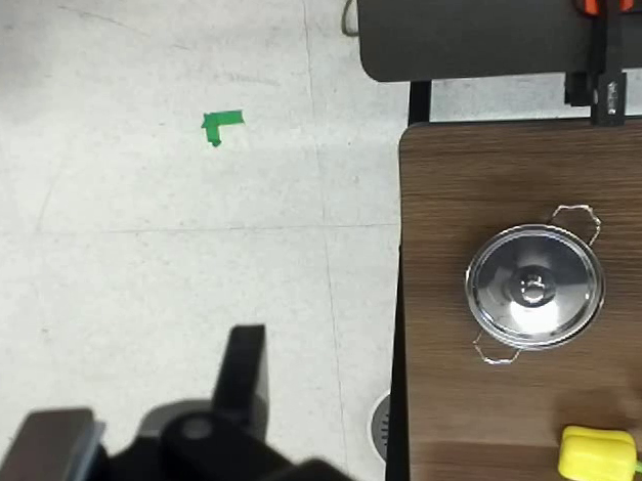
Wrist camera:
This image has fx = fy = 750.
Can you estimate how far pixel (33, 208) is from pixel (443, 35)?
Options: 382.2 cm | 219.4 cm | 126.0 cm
126.0 cm
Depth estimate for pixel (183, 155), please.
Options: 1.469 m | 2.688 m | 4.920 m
1.469 m
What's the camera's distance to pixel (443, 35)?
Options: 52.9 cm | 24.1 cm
52.9 cm
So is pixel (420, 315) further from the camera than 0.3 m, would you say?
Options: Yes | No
Yes
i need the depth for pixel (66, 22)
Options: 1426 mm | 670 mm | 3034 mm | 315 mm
1426 mm
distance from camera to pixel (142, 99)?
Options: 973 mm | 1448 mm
1448 mm
